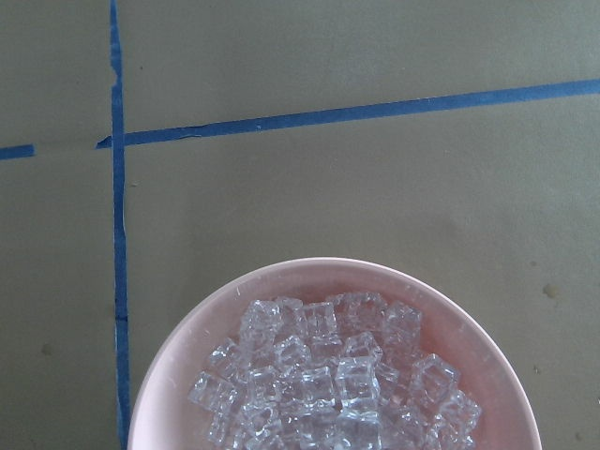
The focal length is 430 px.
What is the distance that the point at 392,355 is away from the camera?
271 mm

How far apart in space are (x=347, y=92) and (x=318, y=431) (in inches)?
9.36

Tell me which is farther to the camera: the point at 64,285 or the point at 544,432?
the point at 64,285

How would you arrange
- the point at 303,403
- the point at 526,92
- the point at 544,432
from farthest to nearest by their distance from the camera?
1. the point at 526,92
2. the point at 544,432
3. the point at 303,403

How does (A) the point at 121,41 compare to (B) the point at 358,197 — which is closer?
(B) the point at 358,197

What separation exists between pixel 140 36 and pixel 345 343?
29.1 cm

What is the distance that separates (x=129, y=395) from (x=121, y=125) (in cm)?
21.0

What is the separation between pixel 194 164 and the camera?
0.339 meters

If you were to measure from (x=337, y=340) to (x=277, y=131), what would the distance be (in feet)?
0.535

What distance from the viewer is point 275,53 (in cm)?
34.1

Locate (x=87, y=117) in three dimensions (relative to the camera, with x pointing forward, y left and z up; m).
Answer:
(0.352, 0.174, 0.086)

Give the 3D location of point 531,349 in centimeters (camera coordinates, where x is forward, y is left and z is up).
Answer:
(30.0, -15.9, -8.7)

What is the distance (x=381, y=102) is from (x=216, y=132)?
12.9cm

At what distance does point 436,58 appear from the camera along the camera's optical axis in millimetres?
327

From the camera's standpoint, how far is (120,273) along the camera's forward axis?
0.336 m

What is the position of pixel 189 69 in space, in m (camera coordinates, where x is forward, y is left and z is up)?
(0.347, 0.089, 0.123)

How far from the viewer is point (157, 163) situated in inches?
13.46

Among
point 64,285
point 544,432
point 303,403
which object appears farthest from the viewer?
point 64,285

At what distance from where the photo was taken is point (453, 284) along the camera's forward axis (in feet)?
1.015

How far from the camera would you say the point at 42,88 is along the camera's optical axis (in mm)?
359

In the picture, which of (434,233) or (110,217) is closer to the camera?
(434,233)

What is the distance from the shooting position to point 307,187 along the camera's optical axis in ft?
1.075

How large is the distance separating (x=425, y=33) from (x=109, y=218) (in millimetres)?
284
